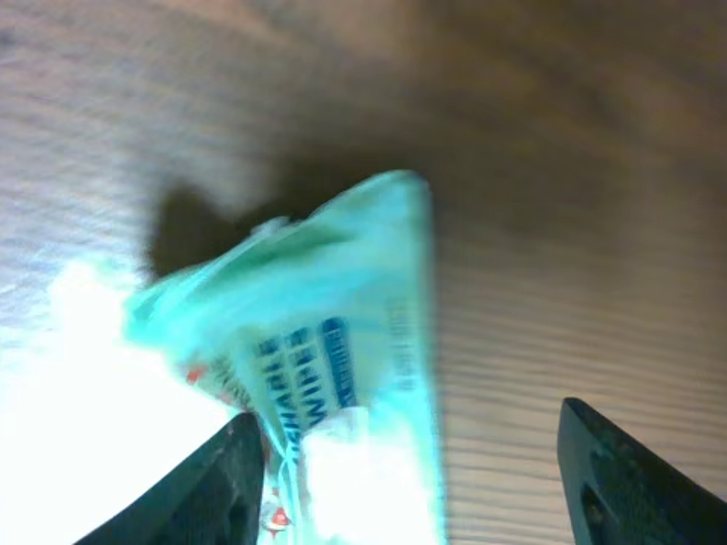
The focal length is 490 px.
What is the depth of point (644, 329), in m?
0.146
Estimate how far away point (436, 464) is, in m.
0.140
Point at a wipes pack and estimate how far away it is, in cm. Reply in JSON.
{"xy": [287, 326], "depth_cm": 9.8}
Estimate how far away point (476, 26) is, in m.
0.120
